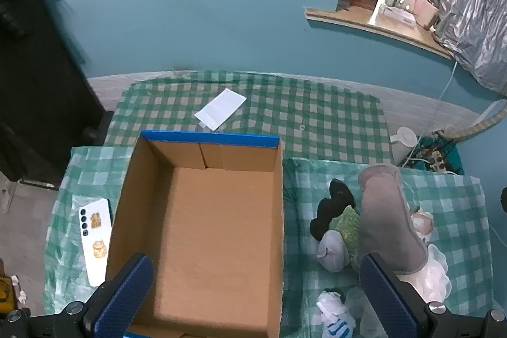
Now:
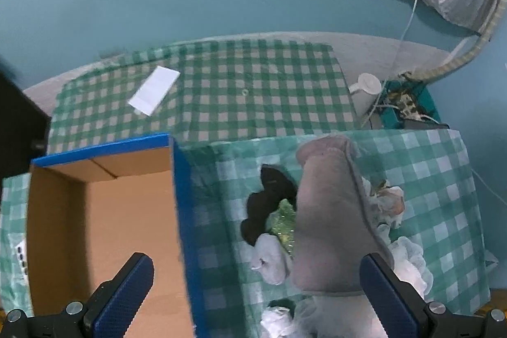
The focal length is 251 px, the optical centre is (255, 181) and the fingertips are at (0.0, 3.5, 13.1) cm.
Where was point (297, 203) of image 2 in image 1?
[362, 208]
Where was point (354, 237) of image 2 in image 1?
[404, 240]
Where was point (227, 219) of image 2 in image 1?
[299, 217]
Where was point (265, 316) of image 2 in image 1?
[322, 298]
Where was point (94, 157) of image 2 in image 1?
[202, 142]
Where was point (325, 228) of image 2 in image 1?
[383, 229]
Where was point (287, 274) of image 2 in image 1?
[344, 264]
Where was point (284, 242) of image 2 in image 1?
[345, 238]
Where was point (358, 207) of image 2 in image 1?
[405, 220]
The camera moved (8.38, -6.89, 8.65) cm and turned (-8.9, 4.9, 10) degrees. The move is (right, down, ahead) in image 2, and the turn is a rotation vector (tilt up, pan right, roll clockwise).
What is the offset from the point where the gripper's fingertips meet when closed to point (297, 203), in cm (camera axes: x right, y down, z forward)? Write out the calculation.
In image 1: (362, 208)
Lens distortion: small
Corrected for the turn = (362, 208) rotated by (8.9, -4.9, -10) degrees = (337, 152)
Disparity in y = 152 − 203 = -51 px
Pixels from centre = 152 − 181 = -29 px
Depth = (focal length × move down − pixels from centre × move ahead) ÷ disparity = (251 × (-6.89) − (-29) × 8.65) ÷ (-51) = (-1729.39 − (-250.85)) ÷ (-51) = -1478.54 ÷ (-51) = 29.0 cm
Right of the camera ≈ 5.0 cm
Down from the camera ≈ 2.6 cm
Offset = (right, down, depth) − fingertips = (5.0, 2.6, 29.0) − (0.0, 3.5, 13.1) = (5.0, -0.9, 15.9) cm
Between the fingers? no
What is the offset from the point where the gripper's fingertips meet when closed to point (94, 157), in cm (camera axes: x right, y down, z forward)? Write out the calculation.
In image 1: (202, 142)
Lens distortion: too large to triangulate
Depth ≈ 27.7 cm
Right of the camera ≈ -20.8 cm
Down from the camera ≈ -3.1 cm
Offset = (right, down, depth) − fingertips = (-20.8, -3.1, 27.7) − (0.0, 3.5, 13.1) = (-20.8, -6.6, 14.6) cm
Between the fingers? no
